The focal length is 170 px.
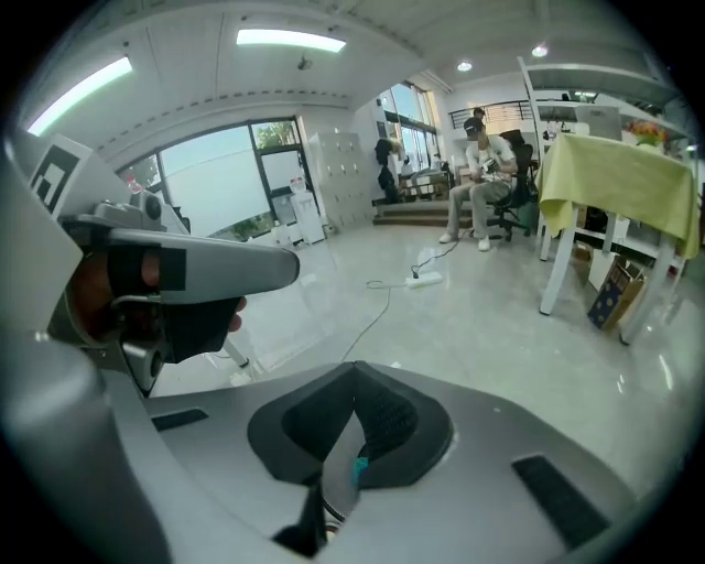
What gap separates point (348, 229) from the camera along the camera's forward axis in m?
3.06

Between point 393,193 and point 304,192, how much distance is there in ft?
6.57

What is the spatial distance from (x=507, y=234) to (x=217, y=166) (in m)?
4.17

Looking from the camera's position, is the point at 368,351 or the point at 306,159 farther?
the point at 306,159

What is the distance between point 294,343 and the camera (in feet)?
2.57

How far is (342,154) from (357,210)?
1073 mm

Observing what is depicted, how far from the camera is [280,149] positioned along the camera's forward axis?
8.185ft

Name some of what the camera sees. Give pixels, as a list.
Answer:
- teal trash (358, 468)

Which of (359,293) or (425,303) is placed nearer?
(425,303)

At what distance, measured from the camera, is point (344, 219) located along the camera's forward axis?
2.95 meters

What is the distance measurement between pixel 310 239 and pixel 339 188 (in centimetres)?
105.7

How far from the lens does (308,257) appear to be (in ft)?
6.79

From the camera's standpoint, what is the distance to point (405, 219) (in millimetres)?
2529

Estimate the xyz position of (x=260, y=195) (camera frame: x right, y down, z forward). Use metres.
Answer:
(-1.686, -1.567, 2.592)

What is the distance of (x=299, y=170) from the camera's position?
229.7cm

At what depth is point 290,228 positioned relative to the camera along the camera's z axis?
2.88 m

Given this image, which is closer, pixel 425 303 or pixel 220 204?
pixel 425 303

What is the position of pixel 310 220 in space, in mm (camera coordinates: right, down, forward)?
(-726, -1017, 2629)
